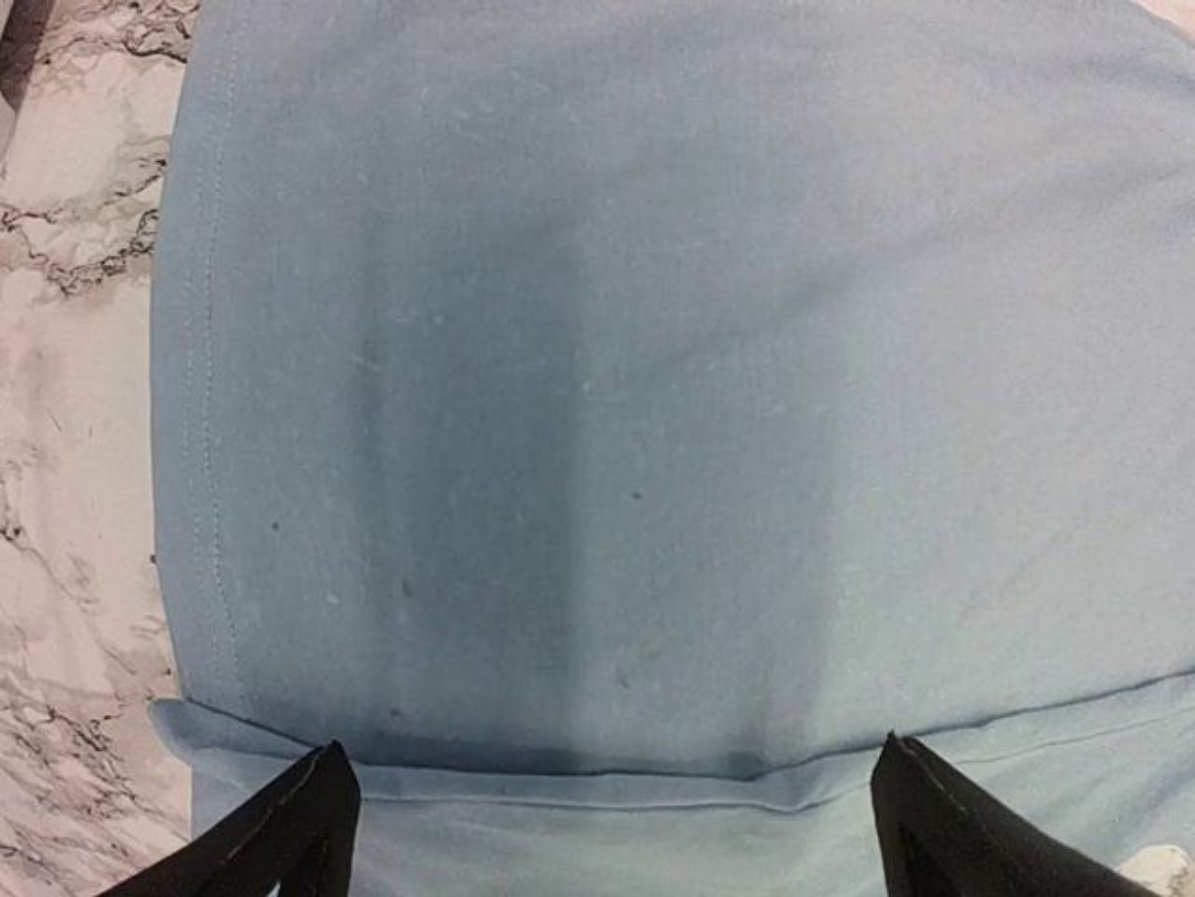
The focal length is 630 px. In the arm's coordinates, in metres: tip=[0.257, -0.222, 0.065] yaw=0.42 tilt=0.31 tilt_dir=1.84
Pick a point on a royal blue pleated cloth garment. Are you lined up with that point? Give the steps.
Royal blue pleated cloth garment: pixel (674, 391)
Spot straight below the gripper: (604, 652)
Error right in the image: about 0.018 m
Error up in the image: about 0.062 m
Image right, in the arm's axes = (cos(yaw), sin(yaw)) = (cos(0.42), sin(0.42)) = (0.913, 0.408)
Image up, in the arm's axes = (-sin(yaw), cos(yaw)) = (-0.408, 0.913)
Move = error right * image right + error up * image up = 0.018 * (0.913, 0.408) + 0.062 * (-0.408, 0.913) = (-0.009, 0.064) m
Target = tip + move = (0.257, -0.222) + (-0.009, 0.064) = (0.248, -0.158) m
Distance to move = sqrt((-0.009)^2 + 0.064^2) = 0.065 m
Lined up (within 0.02 m)? 0.065 >= 0.02, so no
